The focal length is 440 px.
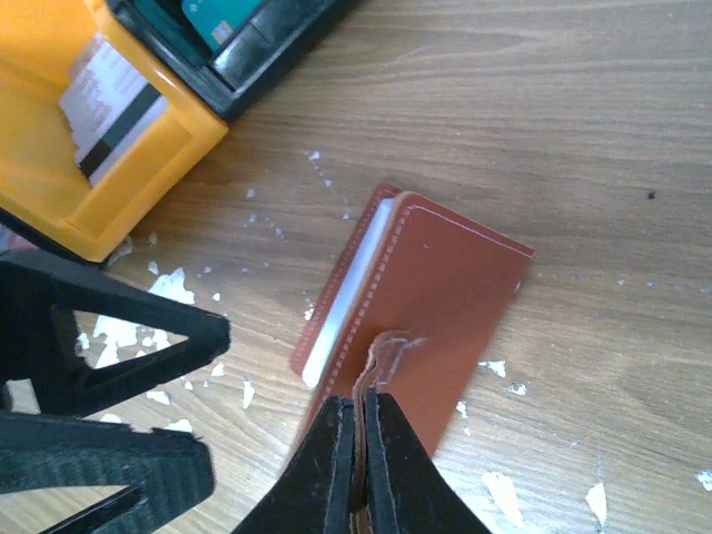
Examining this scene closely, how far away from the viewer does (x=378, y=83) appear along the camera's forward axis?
222 millimetres

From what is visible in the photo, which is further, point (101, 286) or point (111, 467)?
point (101, 286)

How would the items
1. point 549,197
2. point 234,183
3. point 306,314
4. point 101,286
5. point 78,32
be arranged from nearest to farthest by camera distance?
point 101,286 < point 549,197 < point 306,314 < point 234,183 < point 78,32

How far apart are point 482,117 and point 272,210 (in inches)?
4.72

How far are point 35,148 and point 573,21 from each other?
305mm

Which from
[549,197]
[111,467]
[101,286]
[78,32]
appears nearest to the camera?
[111,467]

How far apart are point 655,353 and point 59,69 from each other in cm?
39.5

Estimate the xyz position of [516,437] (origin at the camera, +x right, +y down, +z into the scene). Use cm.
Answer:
(6.5, 6.9, 17.7)

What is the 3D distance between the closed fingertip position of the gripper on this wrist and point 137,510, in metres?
0.055

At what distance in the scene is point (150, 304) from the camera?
153mm

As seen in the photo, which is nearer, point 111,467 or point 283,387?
point 111,467

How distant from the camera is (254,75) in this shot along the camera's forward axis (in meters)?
0.218

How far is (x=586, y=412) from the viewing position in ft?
0.548

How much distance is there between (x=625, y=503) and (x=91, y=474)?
0.573 ft

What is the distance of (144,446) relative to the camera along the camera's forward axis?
0.095 m

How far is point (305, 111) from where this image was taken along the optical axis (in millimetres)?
240

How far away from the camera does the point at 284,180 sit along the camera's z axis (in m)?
0.242

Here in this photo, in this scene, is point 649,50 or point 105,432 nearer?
point 105,432

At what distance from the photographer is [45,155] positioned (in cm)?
27.0

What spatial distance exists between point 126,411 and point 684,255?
310 millimetres

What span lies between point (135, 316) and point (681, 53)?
0.227 metres

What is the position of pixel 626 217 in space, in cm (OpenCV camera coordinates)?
(10.5, -2.0, 16.8)

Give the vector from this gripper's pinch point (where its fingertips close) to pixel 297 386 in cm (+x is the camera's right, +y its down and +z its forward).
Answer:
(-3.1, 2.8, 12.9)

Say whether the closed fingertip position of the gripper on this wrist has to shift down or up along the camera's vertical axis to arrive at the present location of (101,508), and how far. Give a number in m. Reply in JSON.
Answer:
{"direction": "down", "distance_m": 0.022}

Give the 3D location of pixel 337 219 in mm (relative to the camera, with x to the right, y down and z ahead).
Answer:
(-10, -25, 224)

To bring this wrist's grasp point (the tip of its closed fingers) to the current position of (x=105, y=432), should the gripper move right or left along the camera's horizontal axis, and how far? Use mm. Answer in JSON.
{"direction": "left", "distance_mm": 55}

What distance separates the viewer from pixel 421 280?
0.133m
